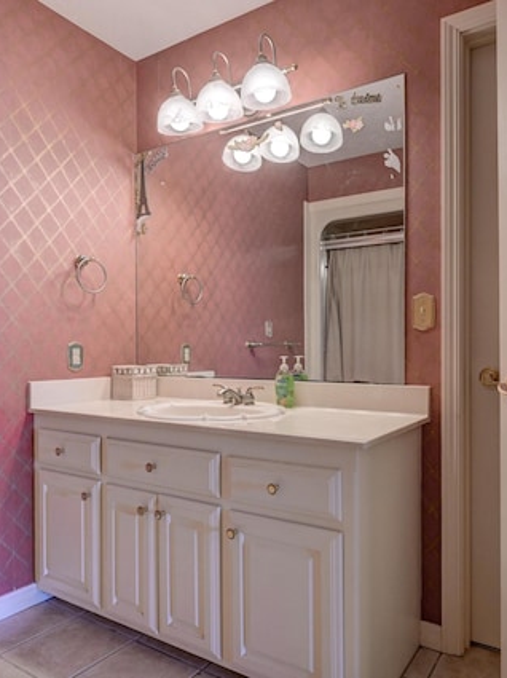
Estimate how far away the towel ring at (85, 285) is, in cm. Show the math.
Endpoints: (90, 256), (90, 294)
Physical span ≈ 17.0 cm
Span in pixels = 294 - 256 = 38 px
Focal length ≈ 510 px
Depth = focal length · physical span / span in pixels = 510 · 17.0 / 38 = 228.2 cm
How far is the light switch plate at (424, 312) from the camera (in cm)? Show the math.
Endpoints: (423, 292), (423, 332)
Physical span ≈ 13.8 cm
Span in pixels = 332 - 292 = 40 px
Depth = focal length · physical span / span in pixels = 510 · 13.8 / 40 = 175.9 cm
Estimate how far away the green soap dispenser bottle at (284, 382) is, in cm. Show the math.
Endpoints: (284, 356), (286, 408)
Physical span ≈ 20.2 cm
Span in pixels = √((286 - 284)² + (408 - 356)²) = 52 px
Depth = focal length · physical span / span in pixels = 510 · 20.2 / 52 = 198.1 cm
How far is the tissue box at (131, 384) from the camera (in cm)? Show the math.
Endpoints: (110, 382), (157, 382)
Physical span ≈ 21.2 cm
Span in pixels = 157 - 110 = 47 px
Depth = focal length · physical span / span in pixels = 510 · 21.2 / 47 = 230.0 cm
